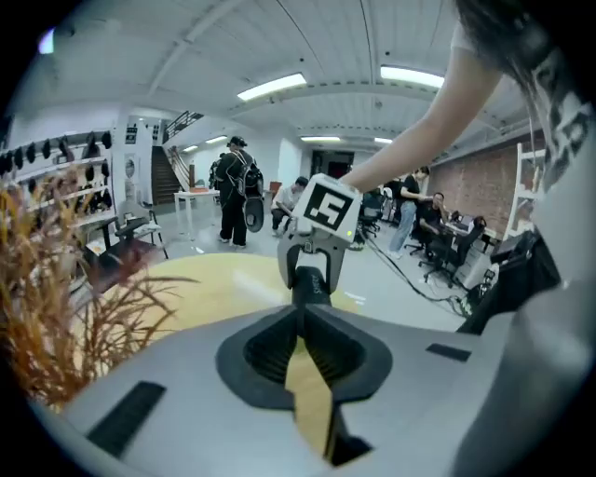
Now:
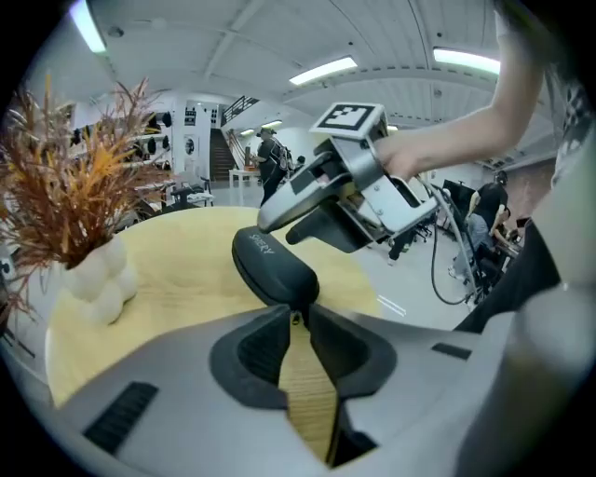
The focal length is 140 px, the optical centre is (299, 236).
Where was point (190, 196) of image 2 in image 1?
[135, 230]
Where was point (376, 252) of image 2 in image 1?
hidden
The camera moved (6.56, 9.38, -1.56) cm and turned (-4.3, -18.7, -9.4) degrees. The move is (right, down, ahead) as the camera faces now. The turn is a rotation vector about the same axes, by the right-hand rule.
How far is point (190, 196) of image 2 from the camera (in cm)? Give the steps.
Match in image 1: (135, 230)
Lens distortion: too large to triangulate
Depth by eye ~ 143.6 cm
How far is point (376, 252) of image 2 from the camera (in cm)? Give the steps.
Match in image 1: hidden, so can't triangulate
Depth by eye ~ 185.5 cm
